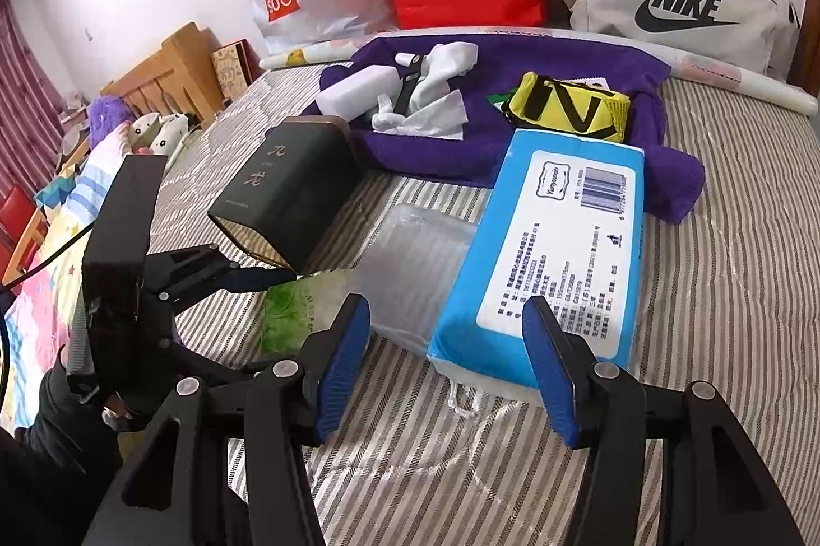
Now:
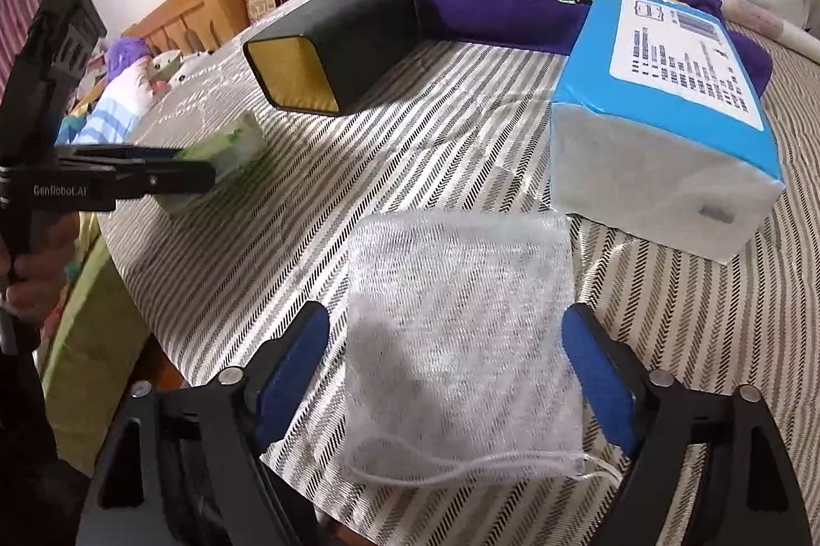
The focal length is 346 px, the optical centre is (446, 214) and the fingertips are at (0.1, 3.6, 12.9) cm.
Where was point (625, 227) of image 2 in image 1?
[510, 396]
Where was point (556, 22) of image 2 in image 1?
[479, 163]
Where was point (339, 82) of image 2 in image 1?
[290, 254]
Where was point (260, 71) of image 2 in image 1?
[225, 229]
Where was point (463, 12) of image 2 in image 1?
[395, 155]
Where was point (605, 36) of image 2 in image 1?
[492, 251]
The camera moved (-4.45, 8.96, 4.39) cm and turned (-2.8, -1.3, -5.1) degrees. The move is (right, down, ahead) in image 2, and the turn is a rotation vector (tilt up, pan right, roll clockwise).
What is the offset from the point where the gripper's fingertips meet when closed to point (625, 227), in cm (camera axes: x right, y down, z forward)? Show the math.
In image 1: (510, 396)
Lens distortion: too large to triangulate
Depth by eye ≈ 12.8 cm
Right of the camera ≈ 7.3 cm
Down from the camera ≈ 0.5 cm
Offset = (right, down, depth) - fingertips = (7.3, 0.5, 12.8) - (0.1, 3.6, 12.9) = (7.2, -3.1, -0.1) cm
Between the fingers? no
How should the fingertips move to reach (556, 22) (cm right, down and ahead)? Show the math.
In image 1: (479, 163)
Lens distortion: too large to triangulate
Depth by eye ≈ 21.1 cm
Right of the camera ≈ 7.9 cm
Down from the camera ≈ -13.8 cm
Offset = (right, down, depth) - fingertips = (7.9, -13.8, 21.1) - (0.1, 3.6, 12.9) = (7.8, -17.4, 8.2) cm
Between the fingers? no
